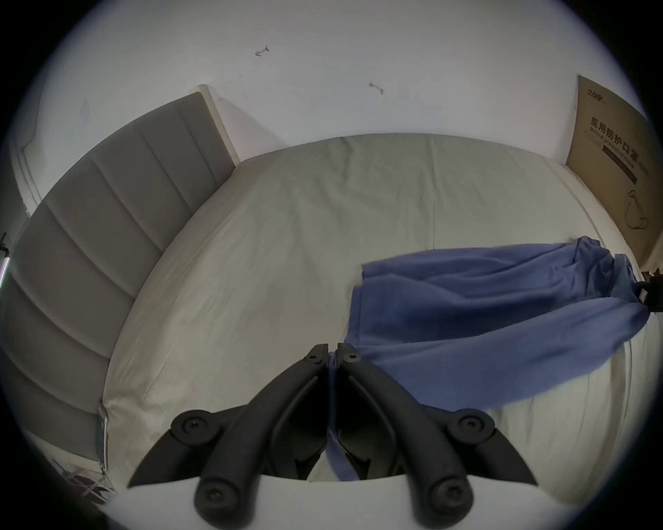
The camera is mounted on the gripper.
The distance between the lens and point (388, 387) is 0.065 meters.
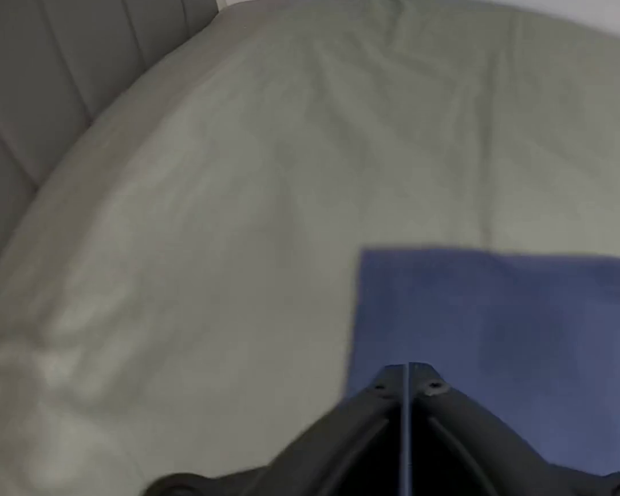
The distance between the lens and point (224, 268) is 0.225 meters.
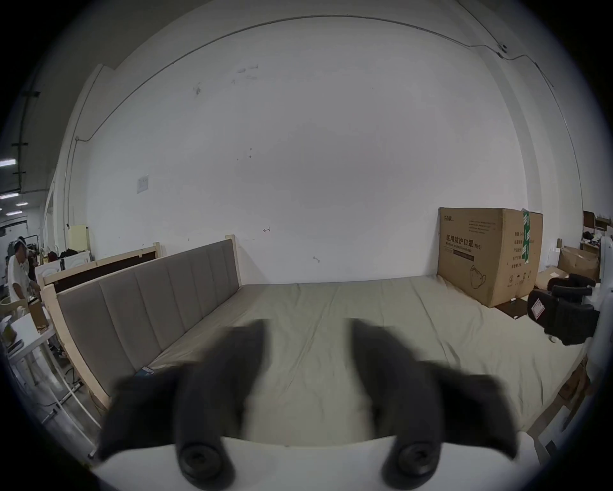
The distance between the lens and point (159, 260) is 0.580 meters.
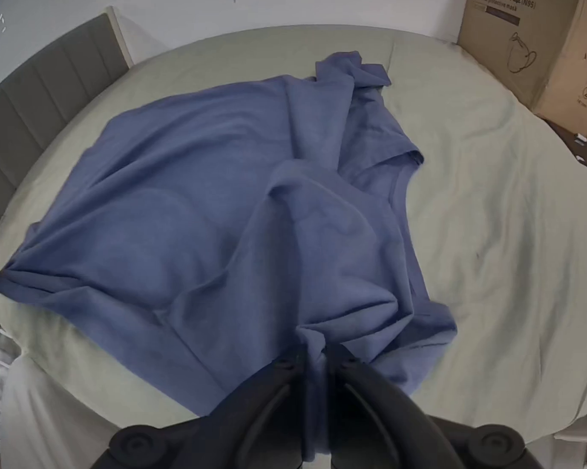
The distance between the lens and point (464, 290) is 0.160 meters.
